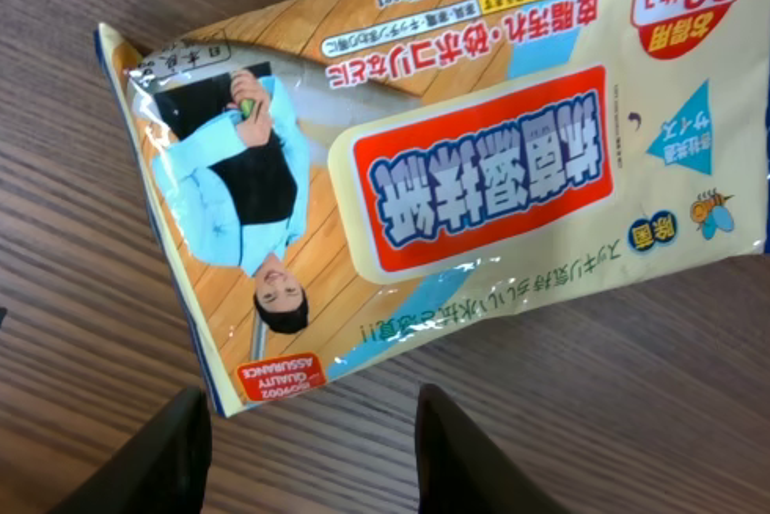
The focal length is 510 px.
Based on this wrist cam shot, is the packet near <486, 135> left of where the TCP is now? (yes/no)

no

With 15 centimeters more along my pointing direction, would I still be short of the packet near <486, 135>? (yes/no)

no

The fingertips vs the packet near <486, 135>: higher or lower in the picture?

lower

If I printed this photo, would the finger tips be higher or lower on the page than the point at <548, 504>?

higher

